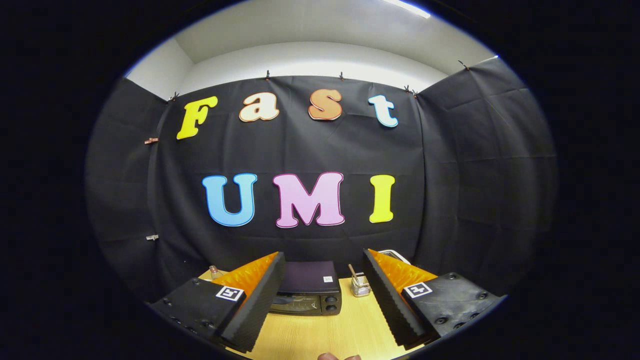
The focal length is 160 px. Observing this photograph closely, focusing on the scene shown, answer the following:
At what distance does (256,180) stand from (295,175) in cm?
18.2

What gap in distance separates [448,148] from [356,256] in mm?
867

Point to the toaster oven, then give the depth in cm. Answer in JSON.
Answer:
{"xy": [308, 293], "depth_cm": 38.4}

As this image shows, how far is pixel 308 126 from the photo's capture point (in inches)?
28.21

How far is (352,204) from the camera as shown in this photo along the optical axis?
0.745m

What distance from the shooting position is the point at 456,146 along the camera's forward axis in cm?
64.3

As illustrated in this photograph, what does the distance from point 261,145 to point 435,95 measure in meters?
1.101

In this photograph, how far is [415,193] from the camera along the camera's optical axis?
31.71 inches

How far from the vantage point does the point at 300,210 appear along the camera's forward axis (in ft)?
2.312

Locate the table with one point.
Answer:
(320, 334)

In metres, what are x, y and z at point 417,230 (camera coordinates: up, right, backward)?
(-0.335, 0.553, -0.805)

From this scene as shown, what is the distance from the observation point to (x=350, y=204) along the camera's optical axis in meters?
0.744

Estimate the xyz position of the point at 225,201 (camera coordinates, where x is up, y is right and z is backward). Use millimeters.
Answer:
(-106, -470, -657)

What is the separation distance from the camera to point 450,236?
2.154 feet

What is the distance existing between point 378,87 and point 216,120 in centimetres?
97.1

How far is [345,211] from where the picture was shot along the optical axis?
739mm
